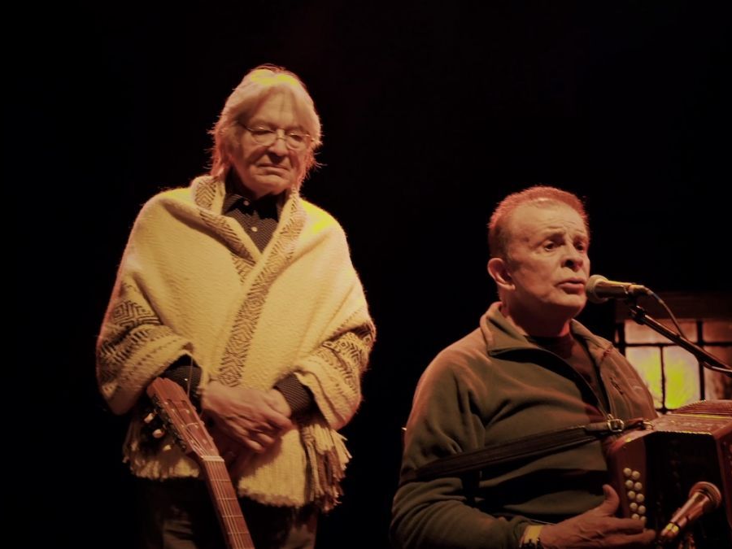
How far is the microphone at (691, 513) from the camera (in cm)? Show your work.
Opposite edges: (658, 538), (719, 489)
True size across the line of sight ~ 17.5 cm
Size in the image = sqrt((719 - 658)**2 + (538 - 489)**2) = 78 px
Focal length ~ 860 px
Distance from the camera = focal length * true size / size in the image = 860 * 17.5 / 78 = 192.9 cm
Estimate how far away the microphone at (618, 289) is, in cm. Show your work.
Opposite edges: (586, 292), (653, 292)
True size across the line of sight ~ 18.2 cm
Size in the image = 653 - 586 = 67 px
Distance from the camera = focal length * true size / size in the image = 860 * 18.2 / 67 = 233.6 cm
